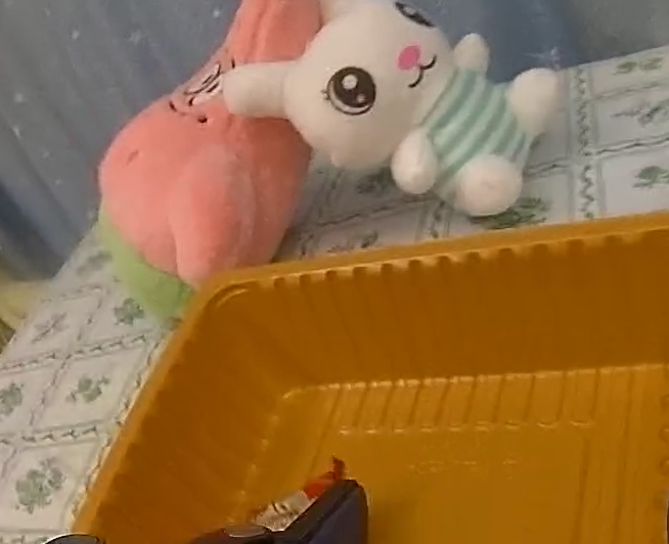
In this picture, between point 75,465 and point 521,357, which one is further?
point 75,465

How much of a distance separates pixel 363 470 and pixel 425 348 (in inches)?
2.56

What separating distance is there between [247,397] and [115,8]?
2.185ft

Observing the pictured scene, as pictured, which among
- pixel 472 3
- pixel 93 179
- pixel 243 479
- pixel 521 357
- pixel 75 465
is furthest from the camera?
pixel 93 179

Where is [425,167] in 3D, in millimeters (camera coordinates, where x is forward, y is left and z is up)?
(439, -51, 61)

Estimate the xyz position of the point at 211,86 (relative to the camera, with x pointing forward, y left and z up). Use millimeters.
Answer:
(496, 85, 122)

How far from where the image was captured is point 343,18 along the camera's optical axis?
1.488ft

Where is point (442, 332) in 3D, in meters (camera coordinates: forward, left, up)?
(0.352, -0.050, -0.028)

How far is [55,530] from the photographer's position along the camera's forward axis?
419mm

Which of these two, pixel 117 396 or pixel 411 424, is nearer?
pixel 411 424

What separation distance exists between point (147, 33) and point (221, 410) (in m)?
0.647

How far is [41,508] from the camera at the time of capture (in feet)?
1.443

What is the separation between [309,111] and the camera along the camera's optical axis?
1.439ft

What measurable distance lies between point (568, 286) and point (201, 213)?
0.214 meters

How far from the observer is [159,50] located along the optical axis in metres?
0.899

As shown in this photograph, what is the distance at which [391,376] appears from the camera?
380 mm

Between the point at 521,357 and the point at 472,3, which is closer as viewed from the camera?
the point at 521,357

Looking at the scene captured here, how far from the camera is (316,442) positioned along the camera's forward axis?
374 mm

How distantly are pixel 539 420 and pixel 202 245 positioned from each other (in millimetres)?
206

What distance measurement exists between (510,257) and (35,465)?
350 millimetres

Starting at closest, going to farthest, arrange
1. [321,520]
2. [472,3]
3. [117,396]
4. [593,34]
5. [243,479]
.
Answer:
[321,520]
[243,479]
[117,396]
[593,34]
[472,3]

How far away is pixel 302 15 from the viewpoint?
465 millimetres

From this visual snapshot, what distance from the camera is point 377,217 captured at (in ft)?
1.731
